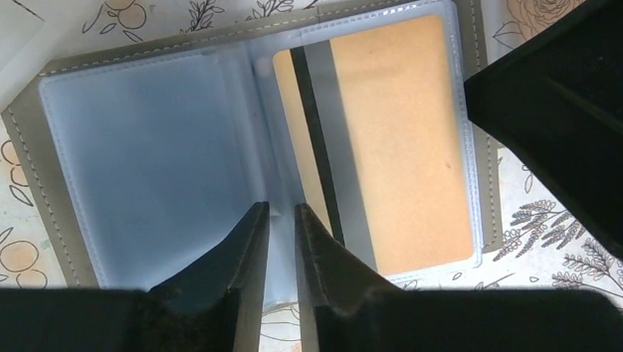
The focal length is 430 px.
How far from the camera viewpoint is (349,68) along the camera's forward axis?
0.137 meters

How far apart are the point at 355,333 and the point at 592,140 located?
0.094 m

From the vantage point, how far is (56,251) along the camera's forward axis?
0.144 m

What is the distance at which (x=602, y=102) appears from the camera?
0.103 metres

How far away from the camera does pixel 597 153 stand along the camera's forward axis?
0.106 meters

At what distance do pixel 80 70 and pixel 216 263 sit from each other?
0.083 meters

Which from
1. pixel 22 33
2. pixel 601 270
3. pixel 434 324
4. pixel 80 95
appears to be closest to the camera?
pixel 434 324

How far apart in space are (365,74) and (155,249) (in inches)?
3.50

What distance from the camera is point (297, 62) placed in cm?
13.4

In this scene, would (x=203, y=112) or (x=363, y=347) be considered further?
(x=203, y=112)

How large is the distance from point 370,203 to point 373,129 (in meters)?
0.026

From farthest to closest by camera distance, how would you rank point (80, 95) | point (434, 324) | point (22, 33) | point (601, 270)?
point (601, 270) > point (80, 95) > point (22, 33) > point (434, 324)

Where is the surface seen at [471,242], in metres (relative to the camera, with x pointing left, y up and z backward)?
(-0.060, -0.025, -0.166)

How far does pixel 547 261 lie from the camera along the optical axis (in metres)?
0.187

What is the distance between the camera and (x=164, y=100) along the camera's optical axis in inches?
5.18

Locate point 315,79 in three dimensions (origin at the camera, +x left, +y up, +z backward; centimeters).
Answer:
(-0.1, 3.1, -13.6)

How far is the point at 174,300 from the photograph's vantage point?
0.225 ft

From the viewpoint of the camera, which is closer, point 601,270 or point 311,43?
point 311,43

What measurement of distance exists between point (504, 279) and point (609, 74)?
108 millimetres

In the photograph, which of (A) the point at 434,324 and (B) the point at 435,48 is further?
(B) the point at 435,48

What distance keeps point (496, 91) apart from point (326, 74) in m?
0.053

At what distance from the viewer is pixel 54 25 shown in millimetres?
98

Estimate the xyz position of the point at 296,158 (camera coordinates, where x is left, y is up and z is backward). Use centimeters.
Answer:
(0.5, 0.6, -14.4)
